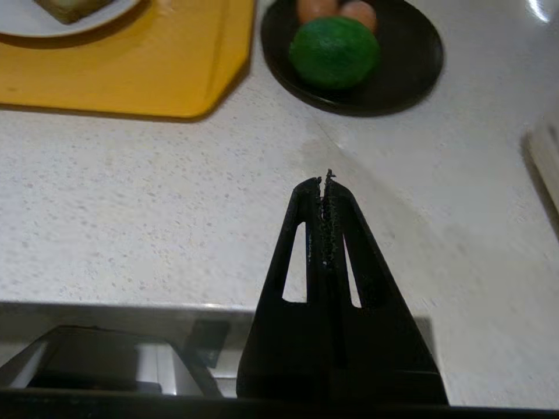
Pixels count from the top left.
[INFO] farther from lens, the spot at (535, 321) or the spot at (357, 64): The spot at (357, 64)
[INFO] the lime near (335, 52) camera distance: 13.0 inches
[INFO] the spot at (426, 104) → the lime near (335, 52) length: 4.6 inches
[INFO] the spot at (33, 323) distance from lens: 10.9 inches
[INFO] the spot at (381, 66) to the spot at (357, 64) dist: 2.8 inches
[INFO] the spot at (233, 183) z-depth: 12.6 inches
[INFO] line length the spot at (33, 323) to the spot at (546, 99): 20.6 inches
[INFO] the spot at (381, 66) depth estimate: 15.4 inches
